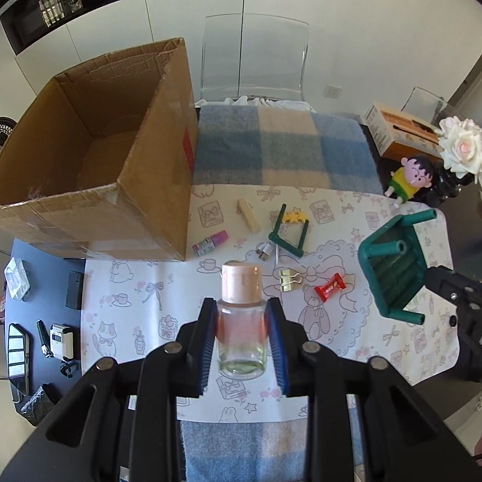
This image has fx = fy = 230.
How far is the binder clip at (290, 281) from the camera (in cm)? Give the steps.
True size ≈ 3.4 cm
Edge pixels: (289, 268), (292, 290)
Size in the image = √((292 − 289)² + (290 − 268)²) = 22 px
Depth = focal length × true size ÷ size in the image = 230 × 3.4 ÷ 22 = 35.5 cm
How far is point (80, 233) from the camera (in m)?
0.211
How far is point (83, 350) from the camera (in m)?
0.300
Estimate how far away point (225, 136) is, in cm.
42.6
